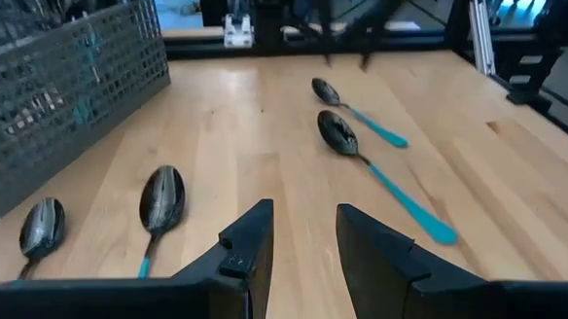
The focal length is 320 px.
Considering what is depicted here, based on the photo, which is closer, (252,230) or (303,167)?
(252,230)

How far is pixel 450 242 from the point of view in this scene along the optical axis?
271 millimetres

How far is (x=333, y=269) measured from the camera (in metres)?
0.25

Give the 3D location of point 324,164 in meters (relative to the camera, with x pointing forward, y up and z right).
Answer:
(0.352, -0.006, 0.045)

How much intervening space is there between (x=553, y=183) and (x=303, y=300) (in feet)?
0.98

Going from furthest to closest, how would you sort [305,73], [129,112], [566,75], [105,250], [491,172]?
1. [566,75]
2. [305,73]
3. [129,112]
4. [491,172]
5. [105,250]

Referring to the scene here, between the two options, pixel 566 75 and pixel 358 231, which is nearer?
pixel 358 231

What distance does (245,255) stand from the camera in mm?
69

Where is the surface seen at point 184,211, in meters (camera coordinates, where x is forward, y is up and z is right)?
(0.297, -0.049, -0.094)

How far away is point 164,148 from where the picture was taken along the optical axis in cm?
37.1

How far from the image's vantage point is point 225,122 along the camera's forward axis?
41.4 cm

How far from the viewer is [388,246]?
2.84 inches

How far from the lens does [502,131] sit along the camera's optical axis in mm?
403

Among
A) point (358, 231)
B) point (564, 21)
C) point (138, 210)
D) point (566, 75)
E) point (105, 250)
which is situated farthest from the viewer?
point (566, 75)

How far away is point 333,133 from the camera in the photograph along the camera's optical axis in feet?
1.19

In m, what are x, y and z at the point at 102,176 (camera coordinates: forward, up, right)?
(0.333, -0.018, -0.193)

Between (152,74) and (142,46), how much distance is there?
0.143ft

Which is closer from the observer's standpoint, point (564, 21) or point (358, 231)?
point (358, 231)

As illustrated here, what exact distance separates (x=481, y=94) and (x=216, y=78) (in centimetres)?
41.4

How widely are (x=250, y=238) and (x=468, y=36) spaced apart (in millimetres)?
668

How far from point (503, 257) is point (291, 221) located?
7.12 inches

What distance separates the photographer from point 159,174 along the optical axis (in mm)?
291

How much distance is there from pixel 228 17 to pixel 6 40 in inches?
16.47
